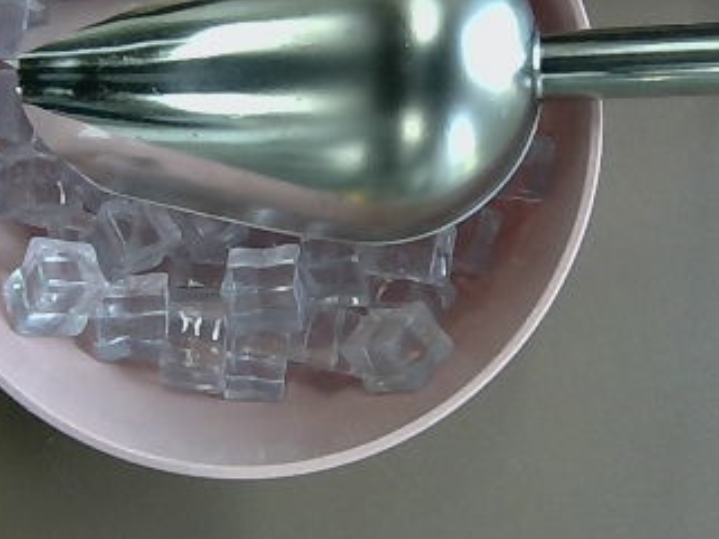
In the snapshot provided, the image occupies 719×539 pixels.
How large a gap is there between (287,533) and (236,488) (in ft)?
0.082

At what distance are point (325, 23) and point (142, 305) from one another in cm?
11.1

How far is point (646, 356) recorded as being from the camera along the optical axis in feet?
1.268

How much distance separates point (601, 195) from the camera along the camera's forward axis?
15.28 inches

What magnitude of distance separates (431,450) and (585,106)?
0.150 meters

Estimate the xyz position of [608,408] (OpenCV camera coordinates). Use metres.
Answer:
(0.091, 0.051, 0.386)

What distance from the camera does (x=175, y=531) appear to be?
381mm

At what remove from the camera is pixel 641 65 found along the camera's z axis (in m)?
0.269

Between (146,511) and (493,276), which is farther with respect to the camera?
(146,511)

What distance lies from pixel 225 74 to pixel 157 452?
106 mm

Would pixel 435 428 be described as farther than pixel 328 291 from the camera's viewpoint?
Yes

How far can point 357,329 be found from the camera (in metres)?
0.322

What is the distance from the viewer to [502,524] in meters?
0.384

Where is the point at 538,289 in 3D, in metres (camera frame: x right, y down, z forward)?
(0.050, 0.006, 0.291)

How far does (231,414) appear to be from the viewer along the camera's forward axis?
326 millimetres

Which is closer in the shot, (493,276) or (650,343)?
(493,276)

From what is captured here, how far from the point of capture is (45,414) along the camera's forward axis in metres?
0.284

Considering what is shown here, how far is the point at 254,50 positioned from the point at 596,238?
167 millimetres

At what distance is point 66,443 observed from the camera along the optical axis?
38.1 centimetres

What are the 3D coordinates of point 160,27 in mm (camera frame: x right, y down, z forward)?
(-56, -68, 286)

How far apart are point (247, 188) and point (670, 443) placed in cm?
19.3
